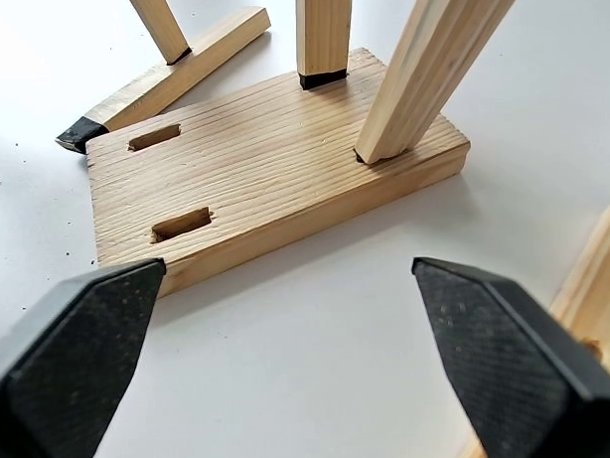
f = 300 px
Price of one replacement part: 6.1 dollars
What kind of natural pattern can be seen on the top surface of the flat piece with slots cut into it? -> It has a striped wood grain pattern of fine lines.
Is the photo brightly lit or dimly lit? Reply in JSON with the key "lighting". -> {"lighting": "bright"}
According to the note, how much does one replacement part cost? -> One replacement part costs 6.1 dollars.
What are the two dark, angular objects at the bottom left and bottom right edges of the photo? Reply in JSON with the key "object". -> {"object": "gripper fingers"}
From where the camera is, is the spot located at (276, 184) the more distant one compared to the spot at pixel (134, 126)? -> No
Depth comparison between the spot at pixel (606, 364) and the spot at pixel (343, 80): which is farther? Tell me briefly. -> The more distant is the spot at pixel (343, 80).
